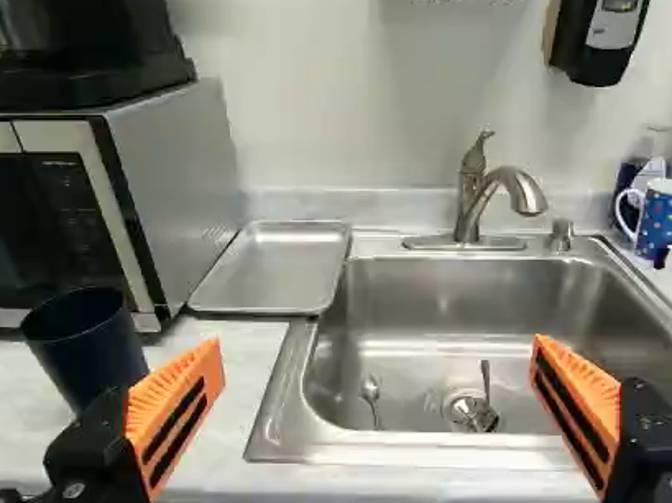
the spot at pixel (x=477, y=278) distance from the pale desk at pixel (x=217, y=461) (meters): 0.573
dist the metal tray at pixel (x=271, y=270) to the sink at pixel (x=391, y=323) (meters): 0.280
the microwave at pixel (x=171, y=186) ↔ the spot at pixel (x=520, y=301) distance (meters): 0.683
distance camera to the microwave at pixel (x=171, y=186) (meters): 0.599
